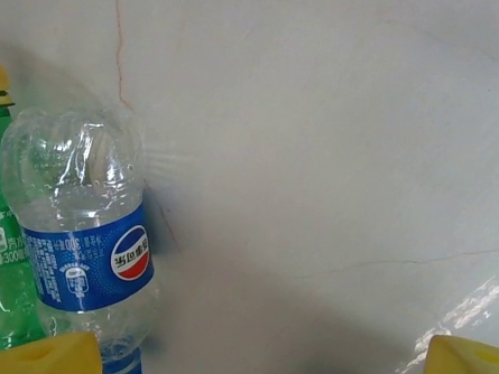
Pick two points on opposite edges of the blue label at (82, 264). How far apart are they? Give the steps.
Real span ≈ 5.1 cm
Edge pixels: (35, 275), (148, 250)
Apparent span = √((148 − 35)² + (275 − 250)²) = 116 px
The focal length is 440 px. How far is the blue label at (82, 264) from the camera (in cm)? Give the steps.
Depth = focal length × real span / apparent span = 440 × 5.1 / 116 = 19.3 cm
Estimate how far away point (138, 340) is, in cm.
22.8
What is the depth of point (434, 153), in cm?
17.1
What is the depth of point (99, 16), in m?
0.211
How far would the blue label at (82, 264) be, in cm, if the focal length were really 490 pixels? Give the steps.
Depth = focal length × real span / apparent span = 490 × 5.1 / 116 = 21.5 cm
